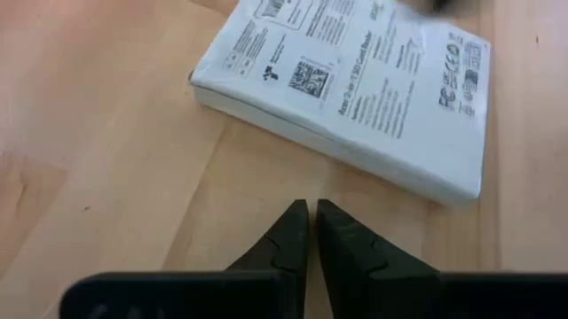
The camera is separated from the surface at (x=143, y=213) by 0.09 meters.
The distance from the camera to the surface at (x=445, y=73) is 0.11 meters.
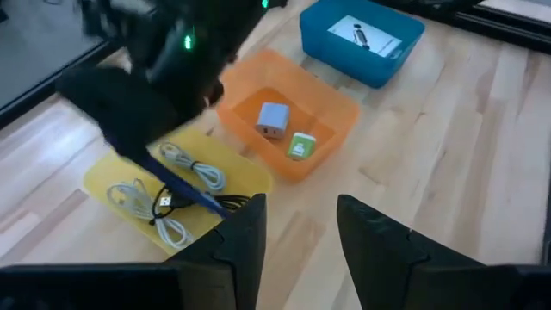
The camera is separated from the surface at (x=30, y=114) by 0.44 meters.
The distance from the camera to the surface at (x=349, y=289) is 0.31 meters.
